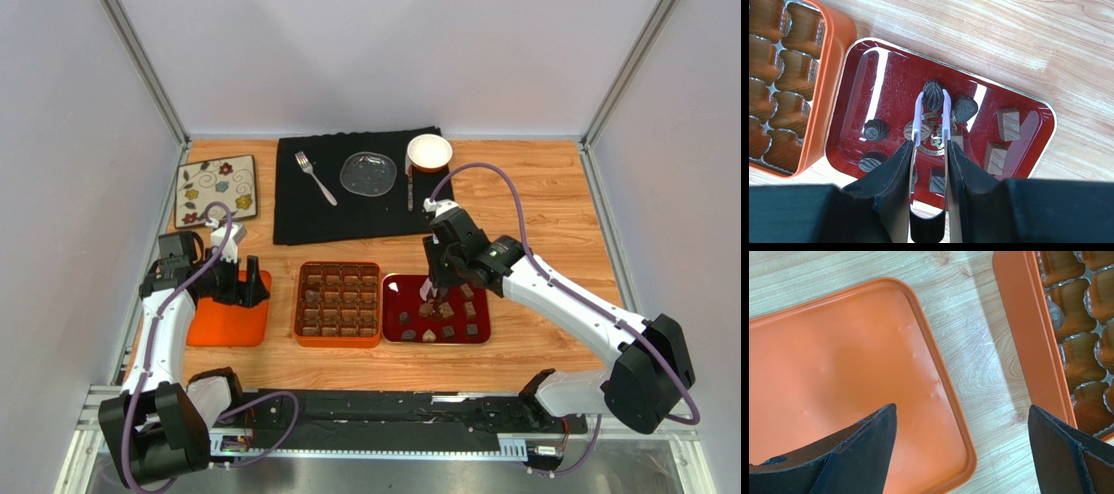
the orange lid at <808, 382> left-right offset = left: 117 mm
